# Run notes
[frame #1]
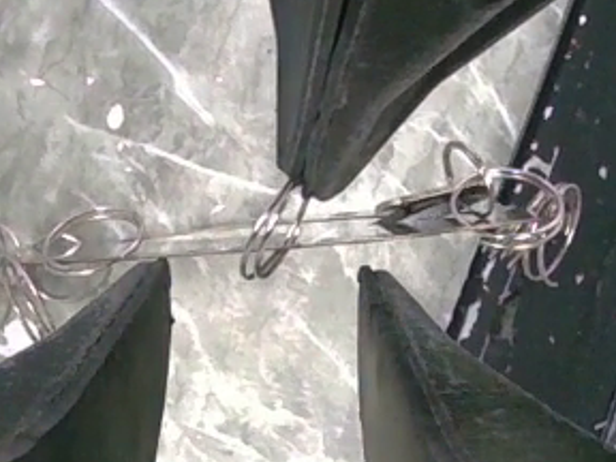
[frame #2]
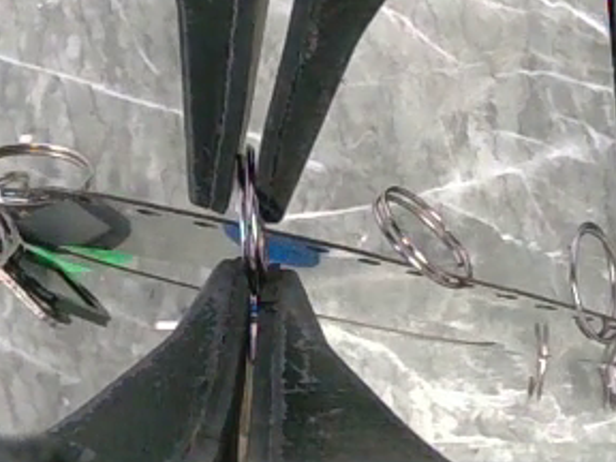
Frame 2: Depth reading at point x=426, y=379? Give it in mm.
About 316 millimeters.

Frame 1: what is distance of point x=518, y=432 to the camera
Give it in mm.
About 83 millimeters.

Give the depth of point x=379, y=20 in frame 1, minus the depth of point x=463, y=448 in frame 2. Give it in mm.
-192 millimeters.

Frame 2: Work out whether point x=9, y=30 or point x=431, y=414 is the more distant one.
Point x=9, y=30.

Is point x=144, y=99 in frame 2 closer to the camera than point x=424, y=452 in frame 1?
No.

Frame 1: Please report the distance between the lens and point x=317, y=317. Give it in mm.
About 315 millimeters.

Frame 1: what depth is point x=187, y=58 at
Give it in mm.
About 319 millimeters.

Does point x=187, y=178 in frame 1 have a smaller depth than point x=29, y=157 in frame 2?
Yes.

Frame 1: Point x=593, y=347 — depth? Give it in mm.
About 329 millimeters.

